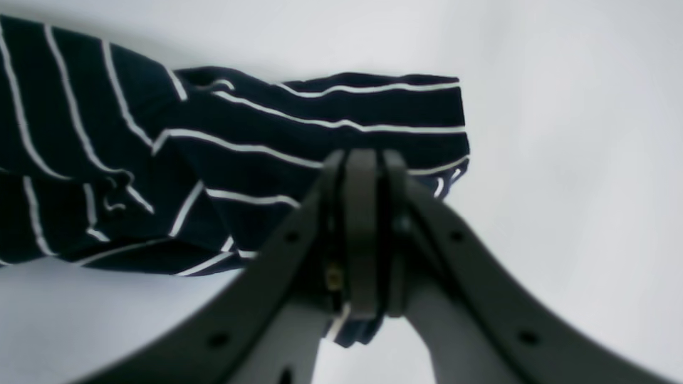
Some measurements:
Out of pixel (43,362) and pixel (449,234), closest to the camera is pixel (449,234).
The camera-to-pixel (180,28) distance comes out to 11.2 inches.
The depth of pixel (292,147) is 8.9 inches.
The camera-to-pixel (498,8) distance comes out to 11.4 inches.
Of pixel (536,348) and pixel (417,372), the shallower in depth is pixel (536,348).
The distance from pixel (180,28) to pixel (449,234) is 10.7 inches.
